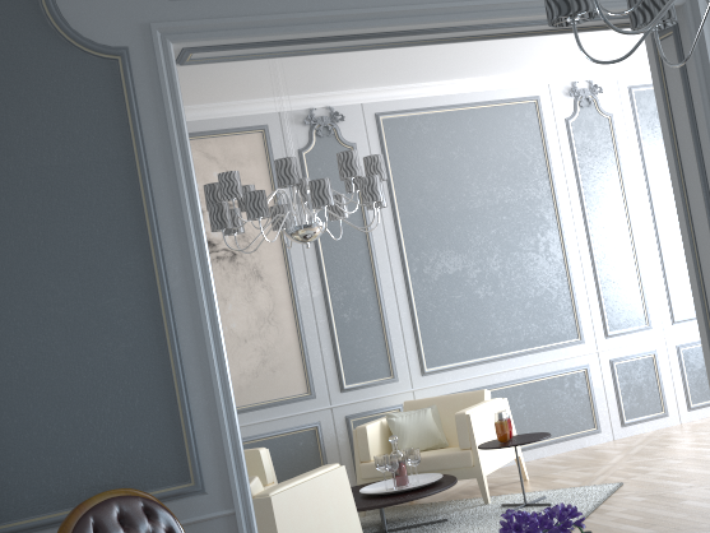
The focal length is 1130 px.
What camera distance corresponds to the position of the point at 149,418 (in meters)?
3.60

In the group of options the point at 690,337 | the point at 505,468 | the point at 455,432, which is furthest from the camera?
the point at 690,337

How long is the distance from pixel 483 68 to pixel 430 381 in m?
2.19

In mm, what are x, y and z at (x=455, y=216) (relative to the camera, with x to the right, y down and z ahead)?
(711, -355, 7940)

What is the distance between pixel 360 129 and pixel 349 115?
0.12 metres

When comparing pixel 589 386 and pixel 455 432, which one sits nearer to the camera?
pixel 455 432

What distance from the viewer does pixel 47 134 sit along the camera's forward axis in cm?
359

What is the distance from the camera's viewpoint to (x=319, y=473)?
5.11 m

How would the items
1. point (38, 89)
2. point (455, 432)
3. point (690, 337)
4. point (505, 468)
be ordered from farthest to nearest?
point (690, 337)
point (505, 468)
point (455, 432)
point (38, 89)

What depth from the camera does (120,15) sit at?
3.70 m

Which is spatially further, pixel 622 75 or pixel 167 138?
pixel 622 75

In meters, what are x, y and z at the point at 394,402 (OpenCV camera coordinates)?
(0.27, 0.92, 7.67)

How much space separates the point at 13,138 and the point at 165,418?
98 centimetres

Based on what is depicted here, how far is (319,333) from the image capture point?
7.56 meters

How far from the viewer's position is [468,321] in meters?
7.89

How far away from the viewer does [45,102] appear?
3602mm

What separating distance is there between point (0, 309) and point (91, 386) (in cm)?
36

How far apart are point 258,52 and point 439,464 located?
3.33 metres

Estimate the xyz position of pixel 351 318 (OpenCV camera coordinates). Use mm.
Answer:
(-23, 348, 7637)

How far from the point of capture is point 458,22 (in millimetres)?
4084

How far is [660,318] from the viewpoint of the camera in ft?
27.5

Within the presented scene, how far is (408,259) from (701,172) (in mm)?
3553
